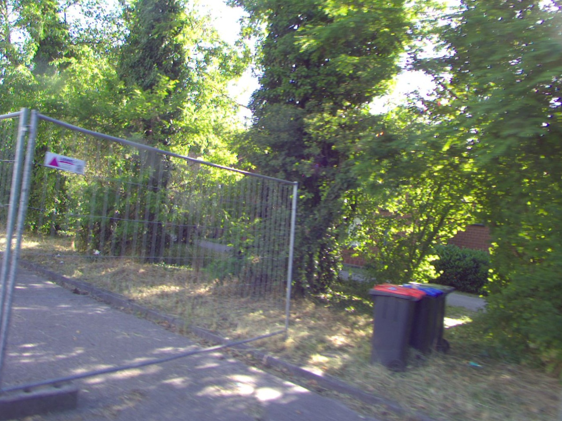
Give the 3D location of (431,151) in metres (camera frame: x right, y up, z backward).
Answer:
(2.16, 0.82, -6.45)

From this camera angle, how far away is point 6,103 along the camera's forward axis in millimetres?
9818

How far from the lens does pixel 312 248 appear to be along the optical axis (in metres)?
7.27

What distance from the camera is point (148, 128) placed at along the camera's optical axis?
9776 mm

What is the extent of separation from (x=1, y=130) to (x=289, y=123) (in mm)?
8418

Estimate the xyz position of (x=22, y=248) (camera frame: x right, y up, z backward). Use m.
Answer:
(-6.06, -0.86, -9.61)

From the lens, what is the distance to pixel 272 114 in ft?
24.9

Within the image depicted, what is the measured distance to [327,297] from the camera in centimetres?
889

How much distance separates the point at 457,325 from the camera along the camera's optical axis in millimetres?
9140

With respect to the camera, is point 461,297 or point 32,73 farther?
point 461,297

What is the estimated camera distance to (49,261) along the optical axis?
8.52 metres

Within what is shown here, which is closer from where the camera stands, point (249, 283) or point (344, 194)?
point (344, 194)

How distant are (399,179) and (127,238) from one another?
6.58m

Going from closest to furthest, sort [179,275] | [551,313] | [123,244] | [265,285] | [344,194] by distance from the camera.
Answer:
[551,313]
[344,194]
[265,285]
[179,275]
[123,244]

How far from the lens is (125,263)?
29.3ft

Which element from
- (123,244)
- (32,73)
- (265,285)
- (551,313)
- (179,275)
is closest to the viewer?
(551,313)

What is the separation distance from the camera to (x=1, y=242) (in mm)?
10025

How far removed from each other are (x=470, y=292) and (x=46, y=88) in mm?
16816

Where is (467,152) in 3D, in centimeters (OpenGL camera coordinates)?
(246, 74, -598)

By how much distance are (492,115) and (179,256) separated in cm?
973

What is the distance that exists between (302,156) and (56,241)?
25.1 ft

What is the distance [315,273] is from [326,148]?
8.27 feet
